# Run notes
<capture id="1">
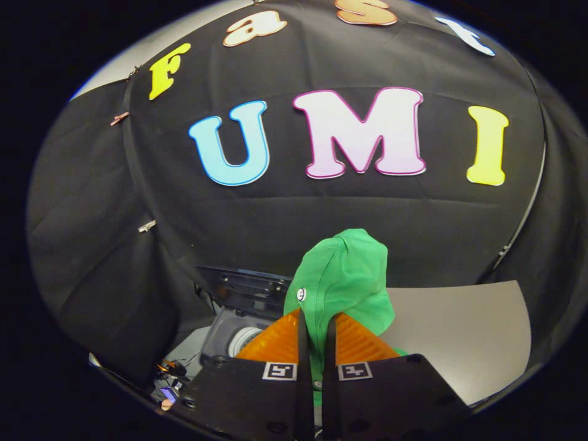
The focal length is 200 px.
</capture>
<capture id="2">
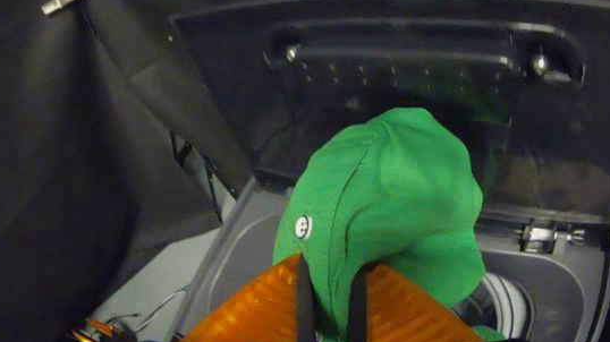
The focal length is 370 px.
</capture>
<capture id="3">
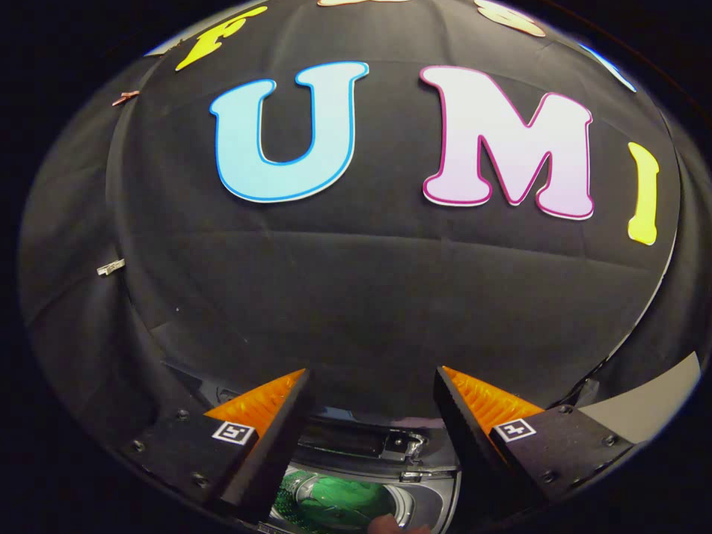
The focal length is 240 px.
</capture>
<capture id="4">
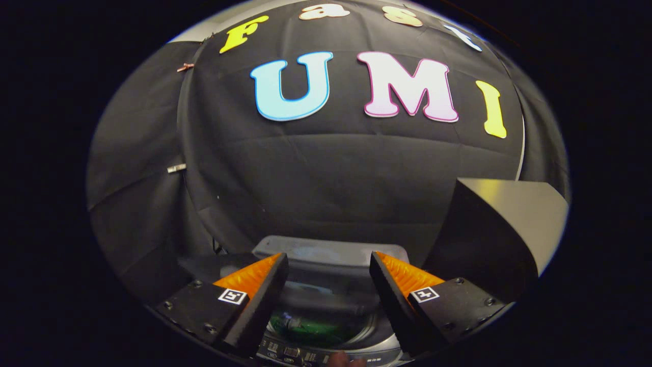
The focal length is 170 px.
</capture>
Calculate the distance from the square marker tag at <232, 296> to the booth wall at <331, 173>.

I get 0.543 m.

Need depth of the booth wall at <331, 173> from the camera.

0.583 m.

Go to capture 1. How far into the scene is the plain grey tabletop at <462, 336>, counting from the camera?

About 0.166 m from the camera.

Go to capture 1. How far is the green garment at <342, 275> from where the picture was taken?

Roughly 0.132 m from the viewpoint.

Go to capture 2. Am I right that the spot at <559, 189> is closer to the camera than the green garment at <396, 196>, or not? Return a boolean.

false

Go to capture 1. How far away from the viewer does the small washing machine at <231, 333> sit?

Estimated at 0.558 m.

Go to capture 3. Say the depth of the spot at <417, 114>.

It's 0.307 m away.

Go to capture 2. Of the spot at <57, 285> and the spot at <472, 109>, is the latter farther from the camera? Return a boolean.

false

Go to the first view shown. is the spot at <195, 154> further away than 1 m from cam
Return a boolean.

false

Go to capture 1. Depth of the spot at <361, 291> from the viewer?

I'd estimate 0.130 m.

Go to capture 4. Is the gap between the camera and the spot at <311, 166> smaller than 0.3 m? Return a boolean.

false

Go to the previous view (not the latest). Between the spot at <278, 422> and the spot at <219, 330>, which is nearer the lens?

The spot at <278, 422>.

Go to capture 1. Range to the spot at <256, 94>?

It's roughly 0.487 m from the lens.

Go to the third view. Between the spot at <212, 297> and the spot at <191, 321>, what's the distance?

The distance is about 0.204 m.

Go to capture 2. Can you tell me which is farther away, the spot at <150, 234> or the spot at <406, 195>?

The more distant is the spot at <150, 234>.

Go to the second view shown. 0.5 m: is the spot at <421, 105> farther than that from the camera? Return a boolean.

false

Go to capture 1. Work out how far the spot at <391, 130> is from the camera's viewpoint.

Depth: 0.443 m.

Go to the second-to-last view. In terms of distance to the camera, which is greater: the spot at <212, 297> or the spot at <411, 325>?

The spot at <212, 297> is more distant.

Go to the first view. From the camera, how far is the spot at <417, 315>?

0.242 m or so.

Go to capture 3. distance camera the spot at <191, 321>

The camera is 0.638 m from the spot at <191, 321>.

